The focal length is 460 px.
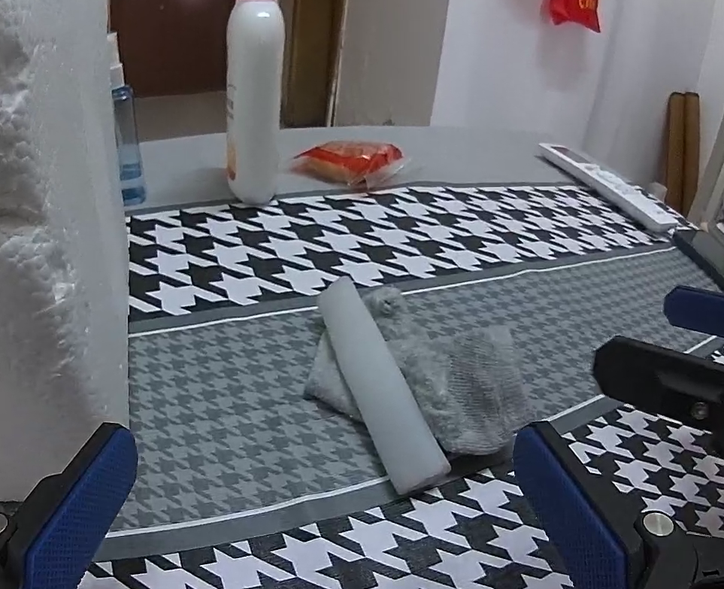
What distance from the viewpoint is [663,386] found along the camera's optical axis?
104 millimetres

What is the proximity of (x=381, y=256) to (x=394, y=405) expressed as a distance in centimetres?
13.5

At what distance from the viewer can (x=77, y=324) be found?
0.348ft

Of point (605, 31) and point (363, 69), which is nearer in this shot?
point (605, 31)

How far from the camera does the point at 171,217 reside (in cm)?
30.2

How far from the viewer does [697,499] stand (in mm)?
163

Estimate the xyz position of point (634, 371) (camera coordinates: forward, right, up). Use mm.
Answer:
(116, 79, -22)

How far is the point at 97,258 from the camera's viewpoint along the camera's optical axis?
14.4 cm

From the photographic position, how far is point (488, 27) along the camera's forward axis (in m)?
1.231

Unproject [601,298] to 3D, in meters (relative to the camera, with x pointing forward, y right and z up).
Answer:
(0.287, 0.165, -0.003)

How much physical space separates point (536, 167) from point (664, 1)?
1.811 metres

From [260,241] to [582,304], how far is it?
0.213 m

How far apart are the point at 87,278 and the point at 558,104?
5.772ft

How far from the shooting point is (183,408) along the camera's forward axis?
0.179 meters

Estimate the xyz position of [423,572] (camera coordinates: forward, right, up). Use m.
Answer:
(0.138, 0.023, -0.096)

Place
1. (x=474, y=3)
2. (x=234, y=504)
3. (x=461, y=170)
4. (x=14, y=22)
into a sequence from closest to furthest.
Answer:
(x=14, y=22), (x=234, y=504), (x=461, y=170), (x=474, y=3)

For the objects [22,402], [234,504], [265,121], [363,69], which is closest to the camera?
[22,402]

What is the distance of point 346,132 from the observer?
1.578 ft

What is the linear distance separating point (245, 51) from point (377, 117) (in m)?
1.542

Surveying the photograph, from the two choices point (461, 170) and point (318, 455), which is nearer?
point (318, 455)

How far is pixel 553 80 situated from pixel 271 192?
1.514 metres

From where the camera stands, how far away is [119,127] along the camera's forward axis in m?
0.280

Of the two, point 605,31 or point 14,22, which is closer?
point 14,22
